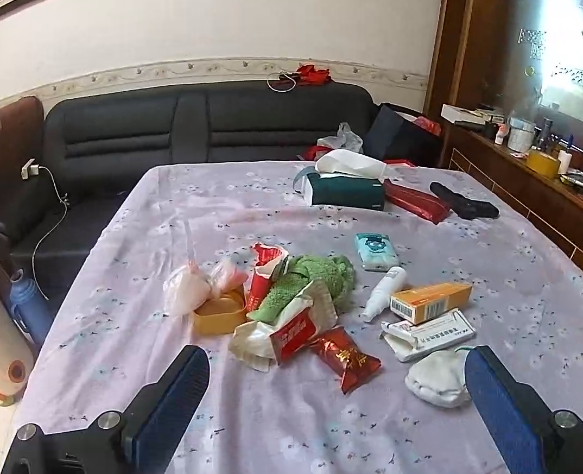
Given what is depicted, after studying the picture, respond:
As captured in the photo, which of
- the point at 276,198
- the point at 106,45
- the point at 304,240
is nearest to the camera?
the point at 304,240

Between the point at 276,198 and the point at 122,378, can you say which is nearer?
the point at 122,378

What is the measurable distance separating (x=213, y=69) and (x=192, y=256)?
4.830 feet

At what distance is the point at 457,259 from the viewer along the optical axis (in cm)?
50.9

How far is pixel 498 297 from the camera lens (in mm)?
424

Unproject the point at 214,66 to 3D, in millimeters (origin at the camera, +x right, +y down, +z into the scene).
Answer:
(-435, -908, 1592)

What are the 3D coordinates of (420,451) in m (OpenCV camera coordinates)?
(0.111, 0.194, 0.239)

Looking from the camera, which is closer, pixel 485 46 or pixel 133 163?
pixel 485 46

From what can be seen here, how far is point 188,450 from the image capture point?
0.237 metres

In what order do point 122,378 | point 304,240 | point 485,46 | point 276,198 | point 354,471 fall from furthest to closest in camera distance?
1. point 485,46
2. point 276,198
3. point 304,240
4. point 122,378
5. point 354,471

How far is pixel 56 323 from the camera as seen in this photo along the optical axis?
341 millimetres

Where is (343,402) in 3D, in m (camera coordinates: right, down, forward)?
(0.046, 0.158, 0.290)

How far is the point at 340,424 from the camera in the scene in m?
0.268

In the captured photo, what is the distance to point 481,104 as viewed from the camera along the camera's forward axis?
1.254m

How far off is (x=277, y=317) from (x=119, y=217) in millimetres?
413

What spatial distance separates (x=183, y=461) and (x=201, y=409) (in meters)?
0.057

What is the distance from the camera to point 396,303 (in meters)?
0.384

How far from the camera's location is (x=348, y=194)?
0.606 meters

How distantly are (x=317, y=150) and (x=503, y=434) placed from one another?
1.466 metres

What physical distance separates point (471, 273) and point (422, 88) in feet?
5.303

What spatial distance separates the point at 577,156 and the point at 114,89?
215.1cm

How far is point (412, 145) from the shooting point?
1380 mm

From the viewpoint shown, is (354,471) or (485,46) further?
(485,46)
